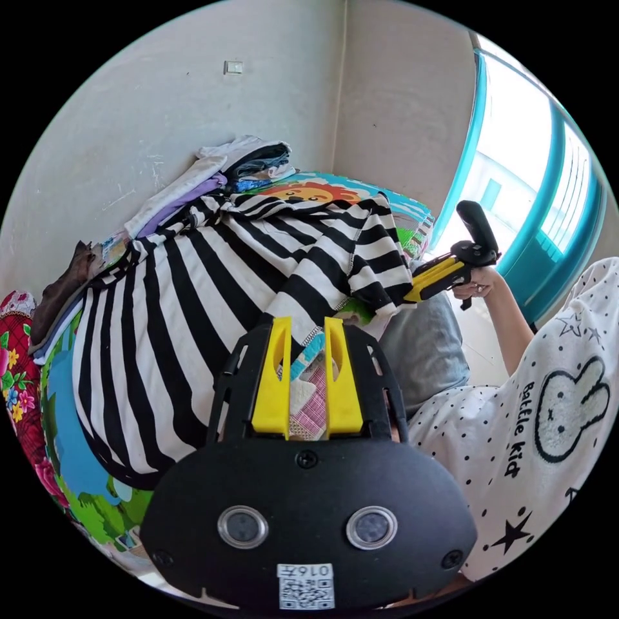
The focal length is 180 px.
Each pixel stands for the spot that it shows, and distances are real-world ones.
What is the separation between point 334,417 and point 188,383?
280mm

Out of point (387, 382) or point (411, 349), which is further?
point (411, 349)

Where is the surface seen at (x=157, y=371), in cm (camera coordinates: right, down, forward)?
(-27.7, 9.8, 24.3)

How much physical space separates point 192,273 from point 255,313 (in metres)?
0.23

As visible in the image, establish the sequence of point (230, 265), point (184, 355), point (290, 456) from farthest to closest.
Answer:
point (230, 265)
point (184, 355)
point (290, 456)

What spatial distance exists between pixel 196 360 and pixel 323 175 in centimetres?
119.9

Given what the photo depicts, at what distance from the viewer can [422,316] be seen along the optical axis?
50.5 cm

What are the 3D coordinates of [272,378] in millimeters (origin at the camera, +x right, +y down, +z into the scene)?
(-18, 28, 78)

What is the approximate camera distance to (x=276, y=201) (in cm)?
55.3

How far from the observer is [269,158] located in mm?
736

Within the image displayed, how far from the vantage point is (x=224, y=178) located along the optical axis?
654 millimetres

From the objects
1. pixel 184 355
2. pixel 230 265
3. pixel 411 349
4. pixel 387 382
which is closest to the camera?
pixel 387 382

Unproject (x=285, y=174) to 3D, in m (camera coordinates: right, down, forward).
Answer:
(-0.163, -0.843, 0.875)

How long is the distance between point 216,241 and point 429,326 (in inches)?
27.21

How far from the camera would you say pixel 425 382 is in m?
0.47

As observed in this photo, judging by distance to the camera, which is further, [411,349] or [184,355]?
[411,349]

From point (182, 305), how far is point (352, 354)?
383mm

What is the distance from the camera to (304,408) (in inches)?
10.63

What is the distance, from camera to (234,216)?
1.692 feet

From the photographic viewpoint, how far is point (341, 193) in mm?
738

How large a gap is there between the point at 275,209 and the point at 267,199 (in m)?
0.09

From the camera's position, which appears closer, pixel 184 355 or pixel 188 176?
pixel 184 355

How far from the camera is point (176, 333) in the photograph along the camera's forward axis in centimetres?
28.9
